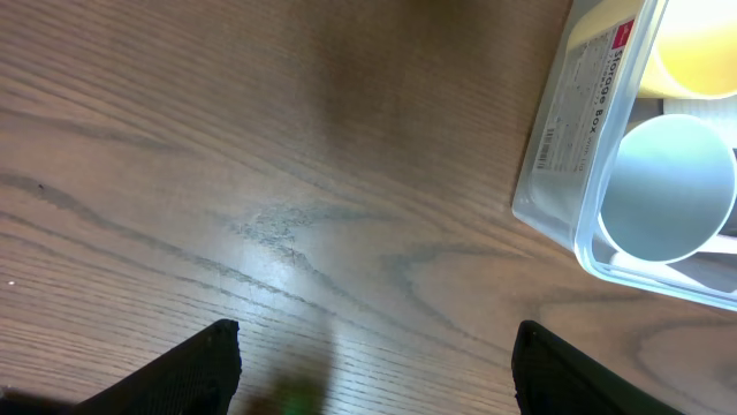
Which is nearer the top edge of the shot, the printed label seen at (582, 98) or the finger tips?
The printed label seen at (582, 98) is nearer the top of the shot than the finger tips.

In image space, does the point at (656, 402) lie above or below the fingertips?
In the picture, the point at (656, 402) is below the fingertips.

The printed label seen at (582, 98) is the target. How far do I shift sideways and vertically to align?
Just 0.114 meters right and 0.037 meters up.

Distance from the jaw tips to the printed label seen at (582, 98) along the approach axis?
Something like 0.135 meters.

